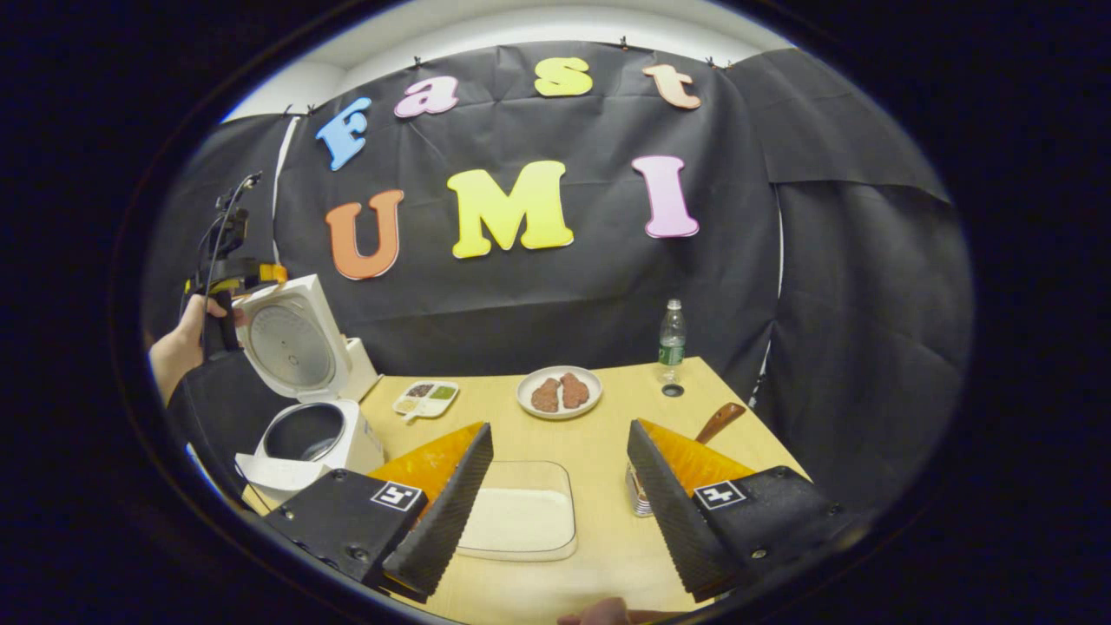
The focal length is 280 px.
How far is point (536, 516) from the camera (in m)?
0.303
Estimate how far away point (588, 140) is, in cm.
70.4
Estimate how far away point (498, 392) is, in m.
0.683
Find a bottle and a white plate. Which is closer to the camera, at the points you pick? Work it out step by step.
Bottle: at (673, 328), depth: about 61.3 cm
White plate: at (553, 371), depth: about 73.6 cm
Depths: 61.3 < 73.6
Closer: bottle
